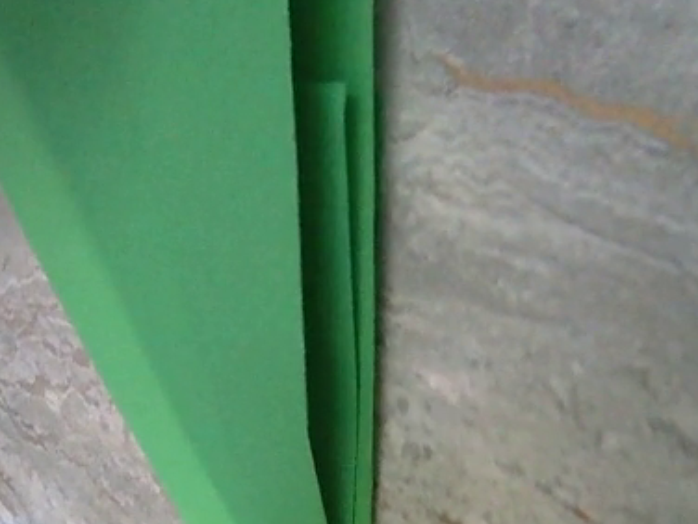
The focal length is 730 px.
**Estimate depth: the paper located at x=179, y=220. (in cm)**
approximately 8.8 centimeters

**Give me the depth of the point at x=581, y=251. (in cm)**
approximately 6.2 centimeters

**Report the depth value at the point at x=284, y=17. (in cm)**
approximately 7.2 centimeters

**whats closer to the camera the point at x=134, y=443 or the point at x=483, y=255**
the point at x=483, y=255

**What is the distance between the camera and the point at x=377, y=222 (cm)?**
approximately 7.4 centimeters

